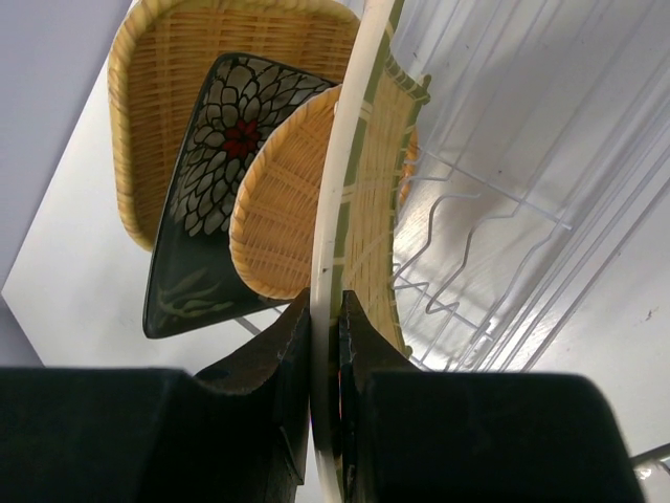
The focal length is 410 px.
If I'm looking through this camera, how far away is point (x=97, y=19)? Answer: 493 mm
Guess how far point (x=95, y=52) is from the lens. Answer: 524 mm
Can you tell me which is farther away, point (x=73, y=283) or point (x=183, y=281)? Answer: Point (x=73, y=283)
I want to know how far point (x=361, y=129) is from the camera. Answer: 108 mm
